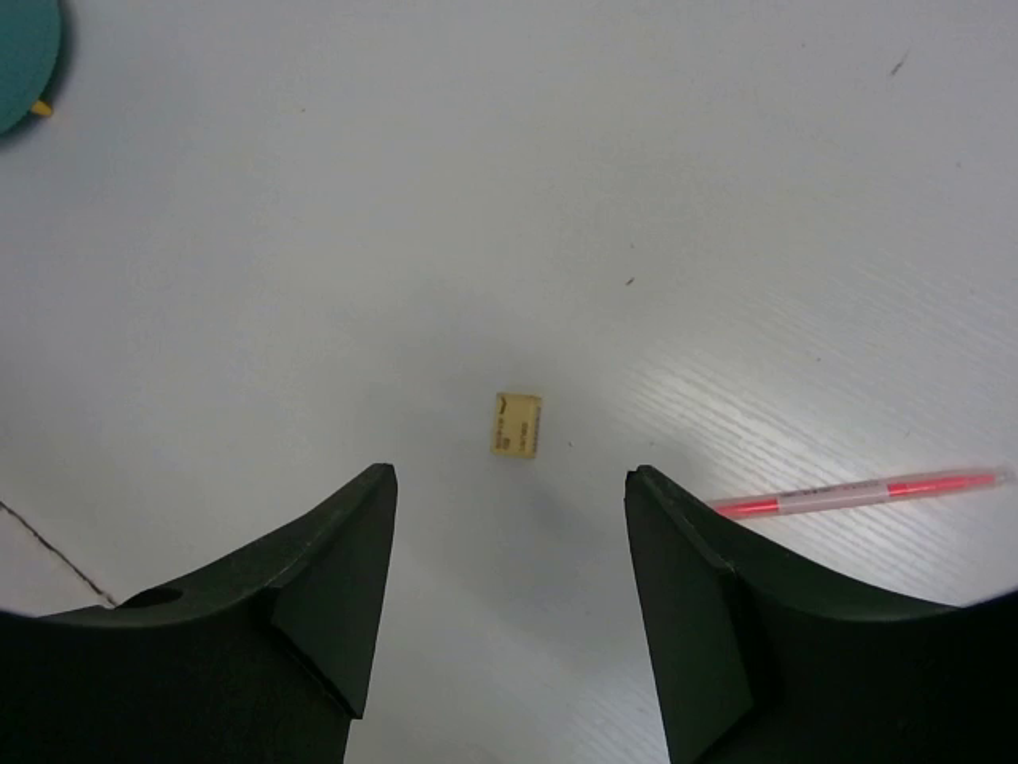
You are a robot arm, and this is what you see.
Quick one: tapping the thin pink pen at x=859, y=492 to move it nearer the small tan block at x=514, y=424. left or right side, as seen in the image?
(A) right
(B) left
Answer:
A
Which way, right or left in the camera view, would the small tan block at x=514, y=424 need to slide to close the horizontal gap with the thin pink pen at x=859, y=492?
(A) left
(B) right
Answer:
B
